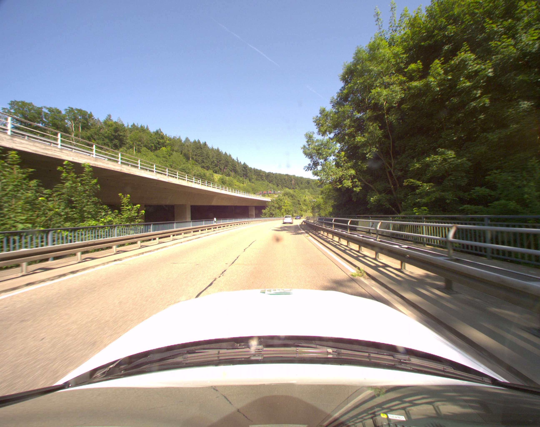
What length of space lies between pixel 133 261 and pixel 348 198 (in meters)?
19.9

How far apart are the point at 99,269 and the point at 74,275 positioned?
568mm

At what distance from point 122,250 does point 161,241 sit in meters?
2.97

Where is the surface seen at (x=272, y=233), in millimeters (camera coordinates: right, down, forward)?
(-102, 1751, 16598)

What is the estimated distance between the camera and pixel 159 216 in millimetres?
75333

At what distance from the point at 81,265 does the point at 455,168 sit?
15.6 metres

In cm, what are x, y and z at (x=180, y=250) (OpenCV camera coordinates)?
(-396, 162, 858)

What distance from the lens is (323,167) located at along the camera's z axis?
13686 mm

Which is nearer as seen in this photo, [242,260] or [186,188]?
[242,260]

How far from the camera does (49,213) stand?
8.17 metres

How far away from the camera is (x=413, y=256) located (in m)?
4.01

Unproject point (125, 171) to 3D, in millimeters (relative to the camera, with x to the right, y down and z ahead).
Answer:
(-13424, -3626, 18284)

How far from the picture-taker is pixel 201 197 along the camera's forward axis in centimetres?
4355

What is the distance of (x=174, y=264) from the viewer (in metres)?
6.05

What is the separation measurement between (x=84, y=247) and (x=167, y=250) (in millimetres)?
2895

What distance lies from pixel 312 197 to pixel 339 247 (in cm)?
4770

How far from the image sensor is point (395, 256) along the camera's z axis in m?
4.68

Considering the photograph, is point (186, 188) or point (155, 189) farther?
point (186, 188)

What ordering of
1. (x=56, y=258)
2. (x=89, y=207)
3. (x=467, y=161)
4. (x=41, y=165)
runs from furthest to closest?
(x=41, y=165), (x=467, y=161), (x=89, y=207), (x=56, y=258)

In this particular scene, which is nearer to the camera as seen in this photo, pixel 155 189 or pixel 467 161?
pixel 467 161

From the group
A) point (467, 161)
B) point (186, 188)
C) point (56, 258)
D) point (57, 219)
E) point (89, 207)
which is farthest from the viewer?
point (186, 188)

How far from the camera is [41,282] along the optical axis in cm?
444

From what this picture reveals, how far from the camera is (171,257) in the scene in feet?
23.9
